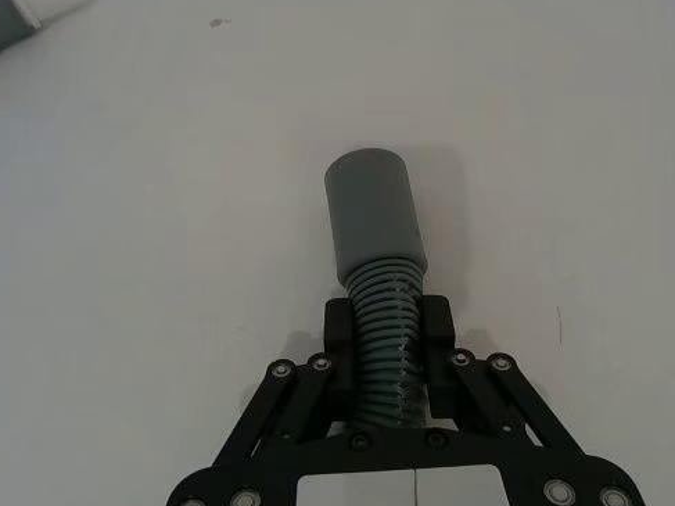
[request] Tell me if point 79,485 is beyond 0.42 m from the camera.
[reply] no
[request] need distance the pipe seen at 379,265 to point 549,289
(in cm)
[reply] 5.9 cm
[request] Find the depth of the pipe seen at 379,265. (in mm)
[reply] 172 mm
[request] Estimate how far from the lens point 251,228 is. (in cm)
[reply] 20.9 cm
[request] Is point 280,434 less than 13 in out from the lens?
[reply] yes
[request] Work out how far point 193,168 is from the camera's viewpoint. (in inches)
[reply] 8.8 in
